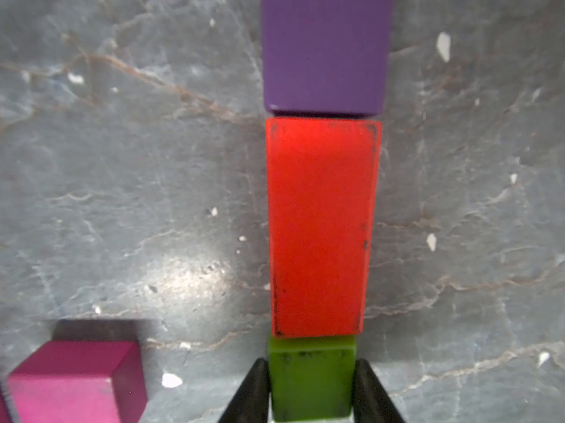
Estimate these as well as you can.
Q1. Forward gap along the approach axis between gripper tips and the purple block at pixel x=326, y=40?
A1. Roughly 6 mm ahead of the tips.

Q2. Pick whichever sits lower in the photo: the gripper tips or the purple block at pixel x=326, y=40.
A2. The gripper tips are lower in the photo.

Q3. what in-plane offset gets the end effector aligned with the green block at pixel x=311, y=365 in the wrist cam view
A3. 2 mm left and 13 mm up, then it's aligned.

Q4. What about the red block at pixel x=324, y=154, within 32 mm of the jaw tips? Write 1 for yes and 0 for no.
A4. 0

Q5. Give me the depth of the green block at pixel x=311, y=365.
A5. The green block at pixel x=311, y=365 sits about 82 mm away.

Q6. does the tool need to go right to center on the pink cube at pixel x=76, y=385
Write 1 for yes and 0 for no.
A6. 0

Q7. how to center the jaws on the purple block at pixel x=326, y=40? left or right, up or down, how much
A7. Move 2 mm right and 97 mm up to align with the purple block at pixel x=326, y=40.

